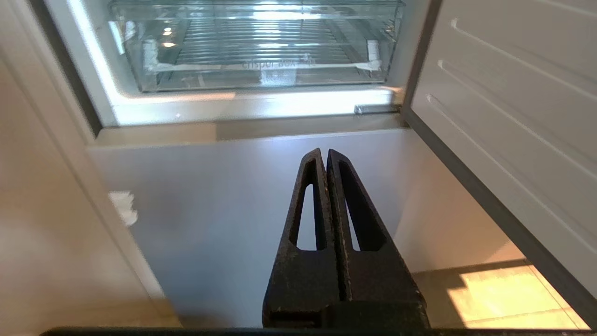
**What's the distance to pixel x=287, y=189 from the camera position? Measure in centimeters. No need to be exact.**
roughly 62 cm

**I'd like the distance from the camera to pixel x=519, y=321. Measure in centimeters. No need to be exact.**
roughly 108 cm

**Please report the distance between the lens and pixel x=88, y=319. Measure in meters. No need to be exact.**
roughly 0.95 m

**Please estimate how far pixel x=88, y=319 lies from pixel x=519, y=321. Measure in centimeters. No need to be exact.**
roughly 149 cm

